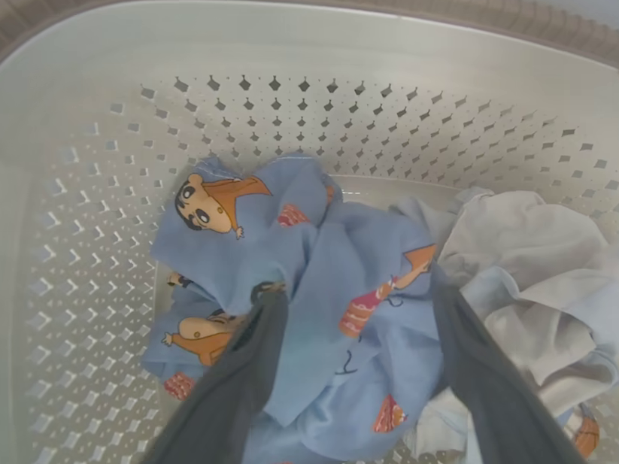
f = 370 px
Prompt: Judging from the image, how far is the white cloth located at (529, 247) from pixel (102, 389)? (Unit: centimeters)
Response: 20.2 centimeters

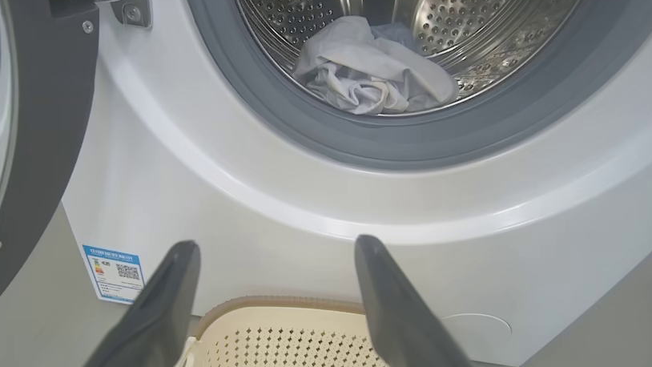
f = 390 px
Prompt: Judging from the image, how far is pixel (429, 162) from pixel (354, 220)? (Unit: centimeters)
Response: 8.8 centimeters

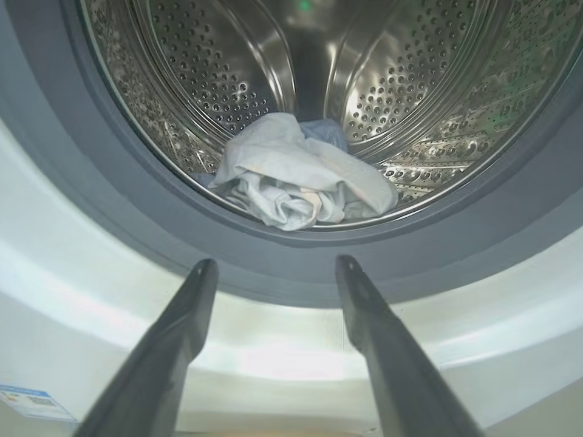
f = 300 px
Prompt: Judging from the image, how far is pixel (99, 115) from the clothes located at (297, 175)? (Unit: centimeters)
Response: 14.7 centimeters

